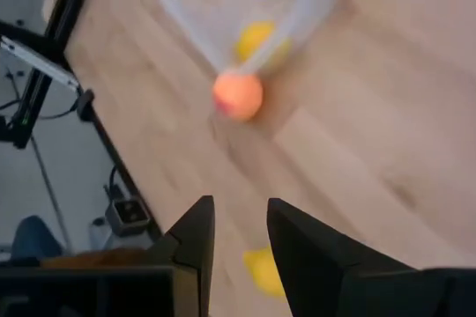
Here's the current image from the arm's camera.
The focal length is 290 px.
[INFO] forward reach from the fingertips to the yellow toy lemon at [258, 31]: 19cm
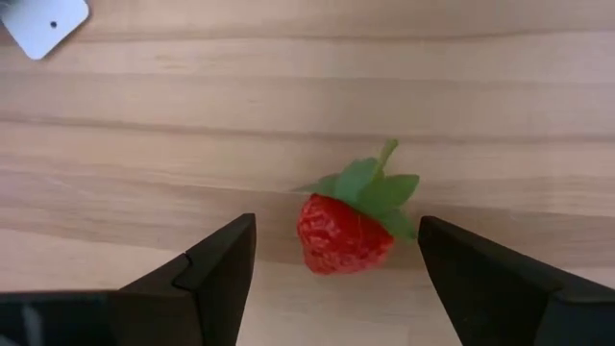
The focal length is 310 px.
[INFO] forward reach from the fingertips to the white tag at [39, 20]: 6cm
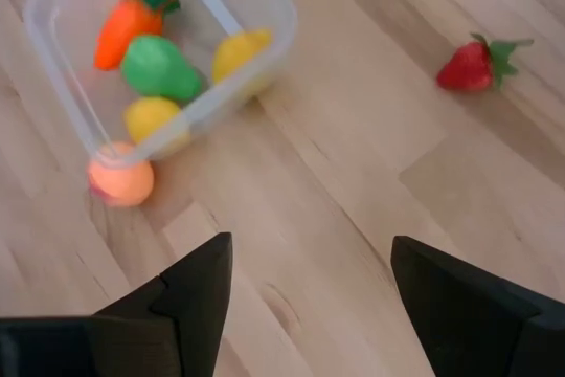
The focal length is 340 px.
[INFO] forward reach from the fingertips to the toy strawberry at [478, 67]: 14cm
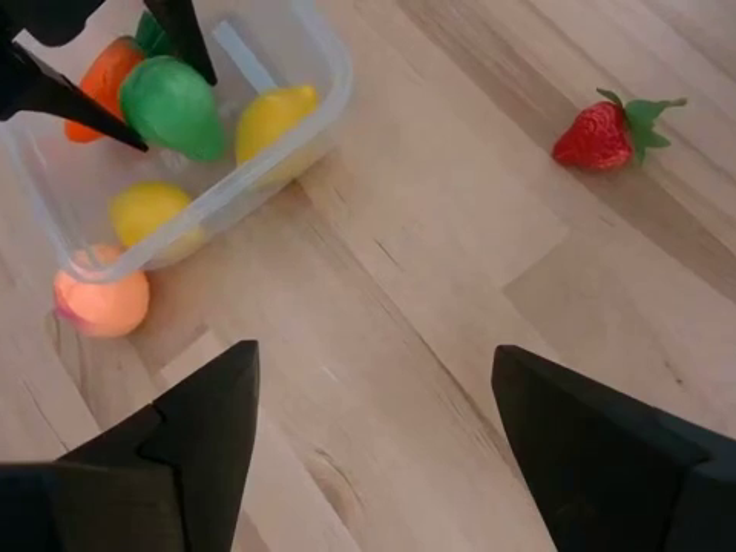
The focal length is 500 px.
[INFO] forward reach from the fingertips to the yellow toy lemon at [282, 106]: 17cm
